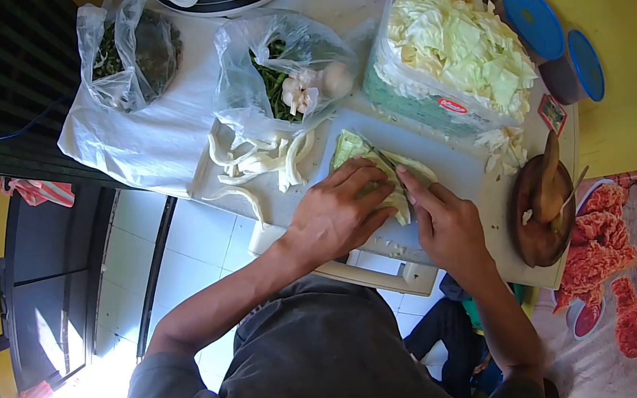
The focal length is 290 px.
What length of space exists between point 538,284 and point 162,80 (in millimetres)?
708

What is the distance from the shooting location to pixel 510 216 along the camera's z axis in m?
0.405

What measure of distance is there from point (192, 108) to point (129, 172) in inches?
4.83

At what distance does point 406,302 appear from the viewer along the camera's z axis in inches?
56.52

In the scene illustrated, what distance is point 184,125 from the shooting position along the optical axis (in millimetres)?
341

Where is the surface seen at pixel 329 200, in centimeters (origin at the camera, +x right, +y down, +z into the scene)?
(1.2, 0.2, 31.3)

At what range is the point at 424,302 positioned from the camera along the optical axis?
1.452m

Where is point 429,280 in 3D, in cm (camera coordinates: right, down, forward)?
(16.9, 12.4, 41.1)

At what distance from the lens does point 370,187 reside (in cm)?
35.6

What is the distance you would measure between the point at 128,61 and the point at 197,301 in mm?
299

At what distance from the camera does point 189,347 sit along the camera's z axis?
301 millimetres

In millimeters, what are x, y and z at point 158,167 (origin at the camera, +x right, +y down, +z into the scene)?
(-205, -38, 335)

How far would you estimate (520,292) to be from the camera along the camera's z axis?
126.9 cm

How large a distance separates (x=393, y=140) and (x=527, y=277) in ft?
1.192

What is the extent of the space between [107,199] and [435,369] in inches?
78.06

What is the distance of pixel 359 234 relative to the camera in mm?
331

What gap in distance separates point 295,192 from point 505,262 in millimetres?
363

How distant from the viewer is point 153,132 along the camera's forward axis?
13.24 inches
